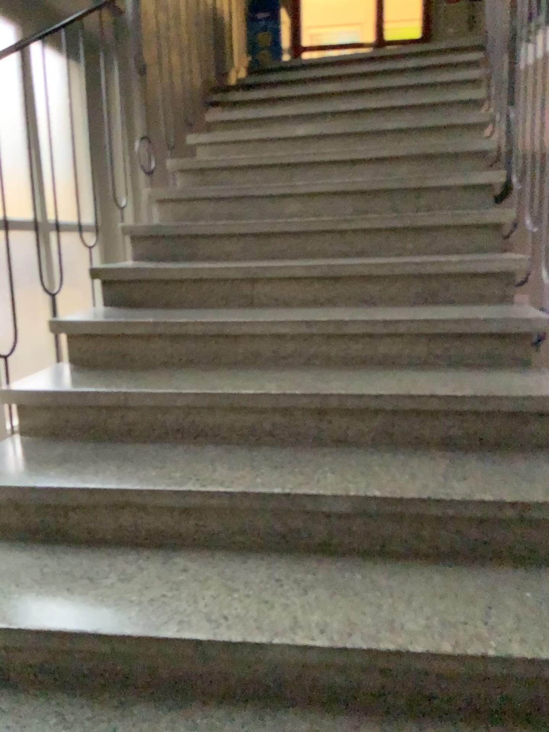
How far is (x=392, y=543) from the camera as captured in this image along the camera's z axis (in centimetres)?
139

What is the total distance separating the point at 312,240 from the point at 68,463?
4.46 ft

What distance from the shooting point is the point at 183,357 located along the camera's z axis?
77.7 inches

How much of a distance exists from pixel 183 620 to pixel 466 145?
2660mm

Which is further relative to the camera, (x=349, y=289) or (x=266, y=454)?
(x=349, y=289)

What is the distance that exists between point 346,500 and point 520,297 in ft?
3.69

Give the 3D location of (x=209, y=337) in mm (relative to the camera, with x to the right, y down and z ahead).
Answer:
(-217, -69, 2000)

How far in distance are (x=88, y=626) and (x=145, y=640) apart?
4.6 inches

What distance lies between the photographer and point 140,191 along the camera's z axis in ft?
9.04

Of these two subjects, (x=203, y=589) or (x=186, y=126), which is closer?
(x=203, y=589)

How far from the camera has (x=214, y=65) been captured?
399 centimetres

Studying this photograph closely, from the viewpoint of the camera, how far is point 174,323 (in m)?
2.02

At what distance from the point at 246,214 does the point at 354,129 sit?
1.12 meters

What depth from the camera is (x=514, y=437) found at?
157 cm

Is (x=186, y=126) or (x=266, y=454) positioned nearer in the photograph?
(x=266, y=454)

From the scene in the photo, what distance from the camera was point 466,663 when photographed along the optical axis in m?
1.09

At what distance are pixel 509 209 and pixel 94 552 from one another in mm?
1909

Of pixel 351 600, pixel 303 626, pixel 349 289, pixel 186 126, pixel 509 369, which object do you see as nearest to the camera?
pixel 303 626

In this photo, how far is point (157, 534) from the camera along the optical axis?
4.88 feet

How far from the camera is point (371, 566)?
1.34m

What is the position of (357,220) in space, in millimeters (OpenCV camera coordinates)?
(359, -588, 2545)

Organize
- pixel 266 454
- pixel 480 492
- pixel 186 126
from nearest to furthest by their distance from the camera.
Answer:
pixel 480 492 < pixel 266 454 < pixel 186 126

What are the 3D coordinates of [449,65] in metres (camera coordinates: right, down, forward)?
(1.09, -1.82, 3.71)
